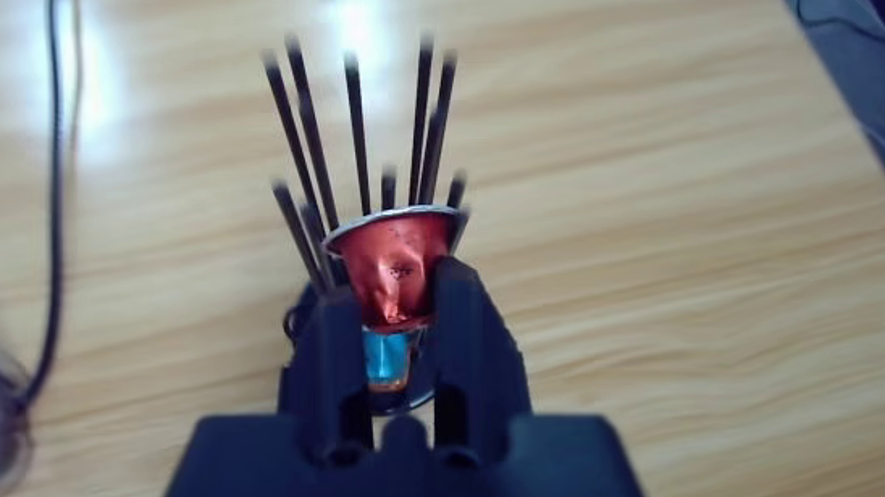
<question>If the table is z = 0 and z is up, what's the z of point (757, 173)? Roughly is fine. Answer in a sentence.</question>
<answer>Point (757, 173) is 0 inches above the table.</answer>
